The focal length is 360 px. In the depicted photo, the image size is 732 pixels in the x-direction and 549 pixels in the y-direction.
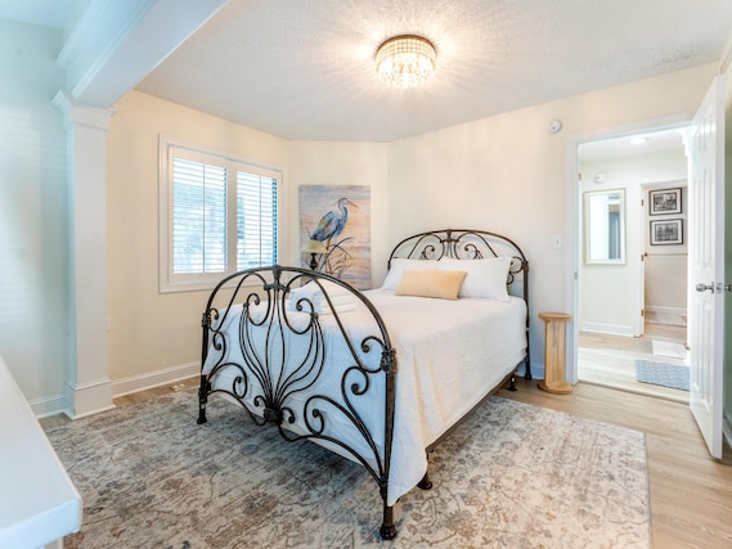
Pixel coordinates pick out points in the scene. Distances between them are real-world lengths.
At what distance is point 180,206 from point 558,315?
344 centimetres

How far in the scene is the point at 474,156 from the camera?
3.66m

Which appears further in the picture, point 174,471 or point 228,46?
point 228,46

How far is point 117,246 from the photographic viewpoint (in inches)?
116

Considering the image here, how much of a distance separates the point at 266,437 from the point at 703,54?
3891 mm

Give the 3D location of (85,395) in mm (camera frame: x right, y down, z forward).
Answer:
(-1978, 854, 2606)

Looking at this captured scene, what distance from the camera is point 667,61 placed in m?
2.53

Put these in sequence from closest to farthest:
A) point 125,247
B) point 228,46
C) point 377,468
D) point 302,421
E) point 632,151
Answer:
point 377,468 → point 302,421 → point 228,46 → point 125,247 → point 632,151

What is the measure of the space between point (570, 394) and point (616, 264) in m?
3.10

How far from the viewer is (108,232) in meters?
2.89

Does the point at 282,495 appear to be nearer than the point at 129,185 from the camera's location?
Yes

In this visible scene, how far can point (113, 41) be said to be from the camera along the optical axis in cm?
196

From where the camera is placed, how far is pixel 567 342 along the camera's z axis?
310cm

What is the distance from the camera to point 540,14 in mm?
2062

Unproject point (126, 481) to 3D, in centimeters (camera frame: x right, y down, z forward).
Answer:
(-117, 102, 181)

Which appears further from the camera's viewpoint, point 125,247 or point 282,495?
point 125,247

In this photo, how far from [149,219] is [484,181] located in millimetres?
3108

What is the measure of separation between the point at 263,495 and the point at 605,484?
1.64 metres

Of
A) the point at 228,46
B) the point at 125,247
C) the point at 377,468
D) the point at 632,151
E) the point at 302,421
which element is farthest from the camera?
the point at 632,151

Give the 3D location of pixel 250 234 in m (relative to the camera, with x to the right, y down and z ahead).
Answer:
(-1.22, -0.42, 3.86)

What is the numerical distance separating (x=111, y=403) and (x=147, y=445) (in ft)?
2.74

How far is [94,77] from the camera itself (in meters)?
2.24

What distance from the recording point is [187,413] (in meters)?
2.58
